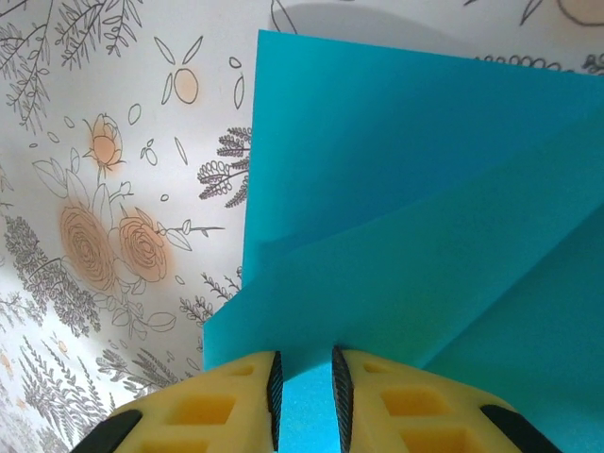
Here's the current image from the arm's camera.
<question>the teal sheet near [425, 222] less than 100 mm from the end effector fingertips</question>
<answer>yes</answer>
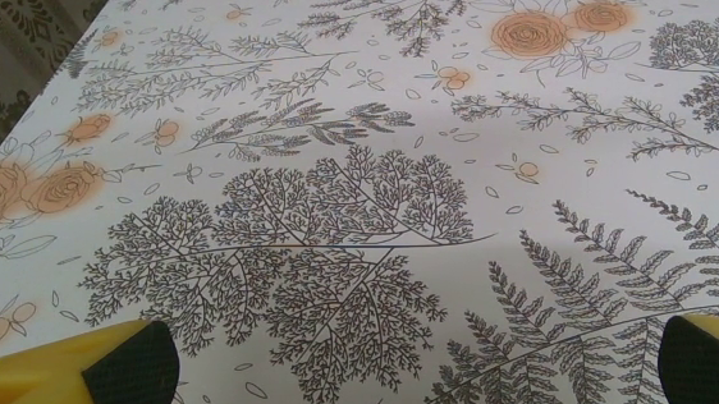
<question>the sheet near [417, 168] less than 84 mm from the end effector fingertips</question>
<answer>no</answer>
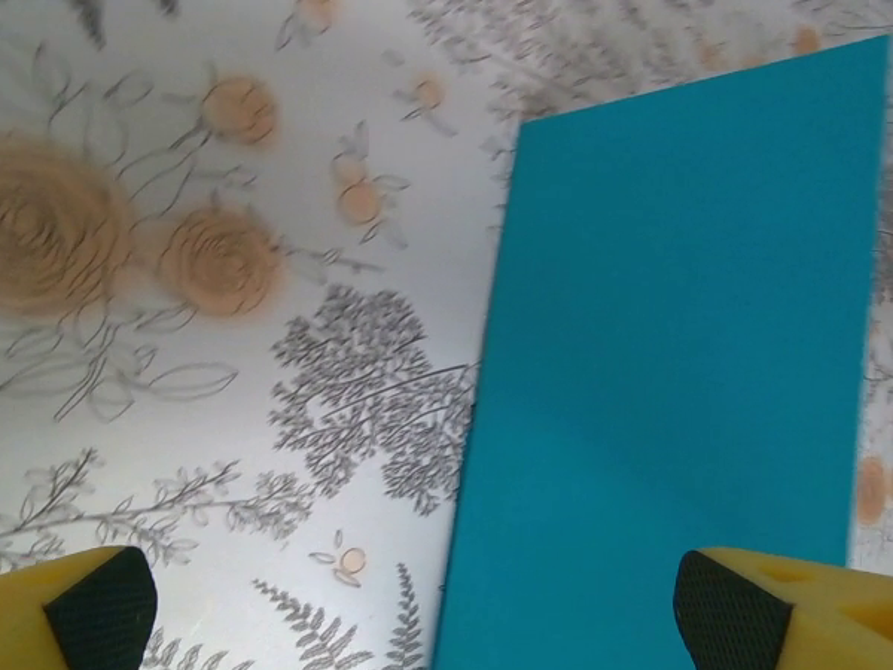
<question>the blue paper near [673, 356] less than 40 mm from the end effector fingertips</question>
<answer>no</answer>
